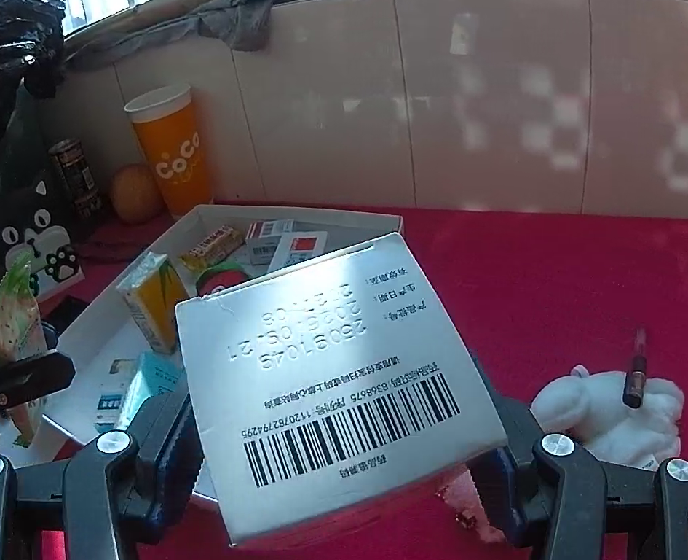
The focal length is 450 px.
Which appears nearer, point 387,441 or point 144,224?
point 387,441

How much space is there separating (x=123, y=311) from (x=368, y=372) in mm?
407

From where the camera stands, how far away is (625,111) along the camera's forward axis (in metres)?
0.376

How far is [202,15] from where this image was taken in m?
0.443

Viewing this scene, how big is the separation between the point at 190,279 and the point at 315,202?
0.621 ft

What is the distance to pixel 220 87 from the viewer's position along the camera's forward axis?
49.7 centimetres

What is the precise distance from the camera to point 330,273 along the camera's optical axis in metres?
0.088

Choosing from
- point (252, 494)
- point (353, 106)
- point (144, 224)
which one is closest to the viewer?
point (252, 494)

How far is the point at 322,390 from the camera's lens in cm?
7.4

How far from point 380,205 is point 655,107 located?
13.52 inches

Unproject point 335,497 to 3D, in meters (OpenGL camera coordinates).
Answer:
(-0.001, -0.034, -0.065)

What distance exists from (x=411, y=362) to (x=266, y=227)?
1.296 feet

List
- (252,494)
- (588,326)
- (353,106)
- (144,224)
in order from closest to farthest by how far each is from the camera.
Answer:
(252,494), (588,326), (353,106), (144,224)

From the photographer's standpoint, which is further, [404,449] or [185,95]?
[185,95]

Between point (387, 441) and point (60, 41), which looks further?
point (60, 41)

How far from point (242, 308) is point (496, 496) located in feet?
0.195

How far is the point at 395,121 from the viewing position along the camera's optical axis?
0.465 metres

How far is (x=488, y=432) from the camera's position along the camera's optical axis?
0.235 feet

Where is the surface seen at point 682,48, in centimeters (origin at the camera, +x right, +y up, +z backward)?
(34.8, 22.5, -31.2)

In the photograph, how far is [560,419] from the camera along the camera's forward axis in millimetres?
215

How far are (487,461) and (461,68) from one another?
1.391 feet

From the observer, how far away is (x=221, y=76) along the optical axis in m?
0.488

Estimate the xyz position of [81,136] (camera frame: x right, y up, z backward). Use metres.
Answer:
(-0.423, 0.224, -0.605)
